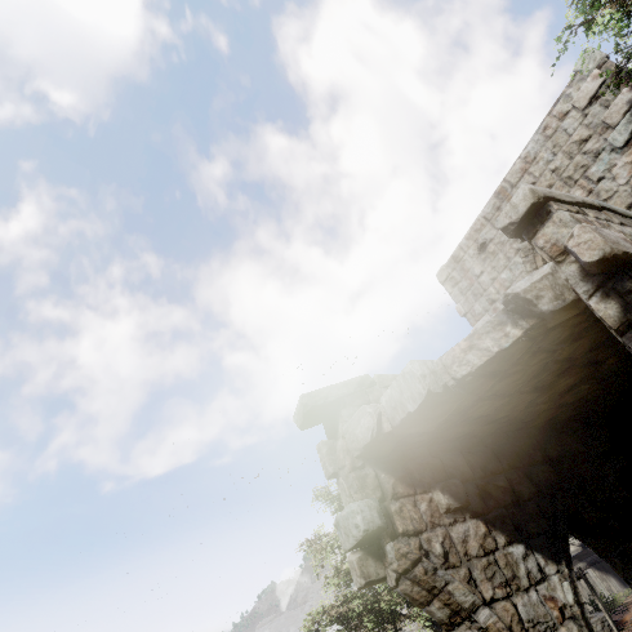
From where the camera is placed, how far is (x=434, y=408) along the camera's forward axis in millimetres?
4238

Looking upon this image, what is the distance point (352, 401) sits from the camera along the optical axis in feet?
17.9

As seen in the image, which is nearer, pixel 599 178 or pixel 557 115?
pixel 599 178

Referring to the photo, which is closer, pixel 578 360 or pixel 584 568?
pixel 578 360

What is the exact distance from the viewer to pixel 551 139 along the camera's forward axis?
871 centimetres

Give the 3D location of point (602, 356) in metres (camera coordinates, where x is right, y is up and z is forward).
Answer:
(3.58, -0.52, 4.88)

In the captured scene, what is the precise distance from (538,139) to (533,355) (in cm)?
699

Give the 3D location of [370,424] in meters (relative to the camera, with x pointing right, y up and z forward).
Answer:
(0.64, -1.26, 4.67)

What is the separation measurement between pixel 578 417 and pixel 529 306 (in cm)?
428

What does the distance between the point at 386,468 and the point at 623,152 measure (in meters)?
7.35

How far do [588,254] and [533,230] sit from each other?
82 cm

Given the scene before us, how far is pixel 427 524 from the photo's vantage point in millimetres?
4526

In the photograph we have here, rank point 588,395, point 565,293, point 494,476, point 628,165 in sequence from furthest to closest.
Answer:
point 628,165 → point 588,395 → point 494,476 → point 565,293

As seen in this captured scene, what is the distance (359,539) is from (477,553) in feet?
4.73

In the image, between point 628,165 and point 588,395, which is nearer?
point 588,395

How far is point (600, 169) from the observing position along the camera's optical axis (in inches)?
305

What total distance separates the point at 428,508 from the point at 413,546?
1.69ft

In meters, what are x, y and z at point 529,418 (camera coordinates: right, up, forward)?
(3.16, -1.53, 5.83)

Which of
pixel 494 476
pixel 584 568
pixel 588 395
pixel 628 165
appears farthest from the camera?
pixel 584 568

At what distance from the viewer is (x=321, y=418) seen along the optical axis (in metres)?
5.43

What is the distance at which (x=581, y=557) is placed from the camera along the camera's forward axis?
22047 mm

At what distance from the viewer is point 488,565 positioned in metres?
4.40

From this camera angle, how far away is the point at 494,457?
18.3 ft
